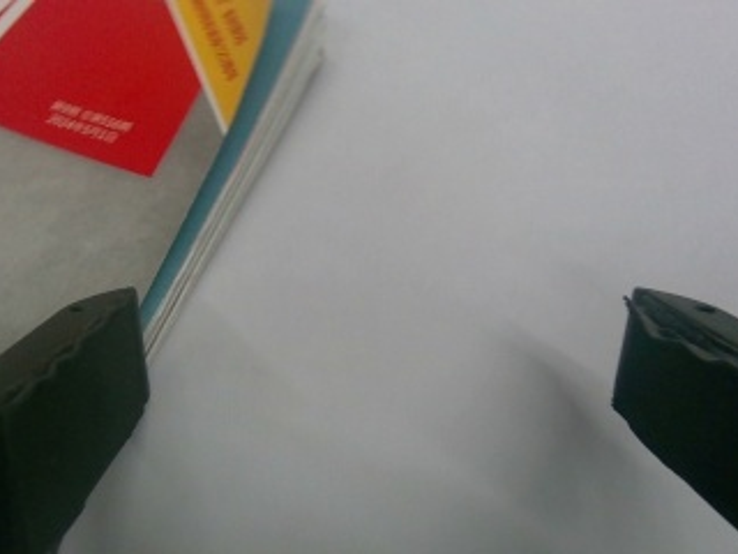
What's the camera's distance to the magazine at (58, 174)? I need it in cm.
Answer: 11.3 cm
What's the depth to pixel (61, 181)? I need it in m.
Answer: 0.112 m
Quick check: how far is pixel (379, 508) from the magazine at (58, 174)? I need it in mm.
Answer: 102 mm
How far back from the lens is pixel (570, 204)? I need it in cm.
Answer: 13.0 cm
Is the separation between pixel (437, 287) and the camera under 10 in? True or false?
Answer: true
